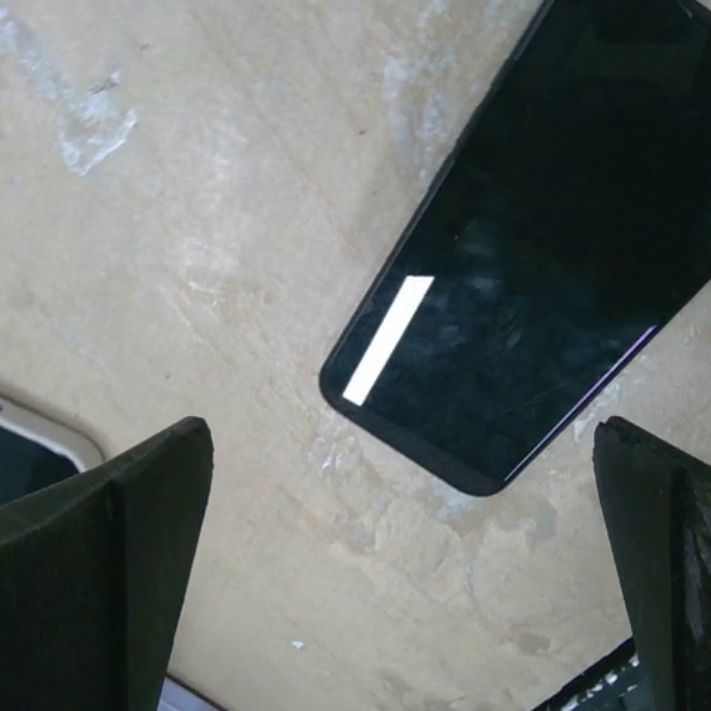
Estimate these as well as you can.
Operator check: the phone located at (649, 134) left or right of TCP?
right
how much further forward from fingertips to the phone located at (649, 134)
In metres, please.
0.052
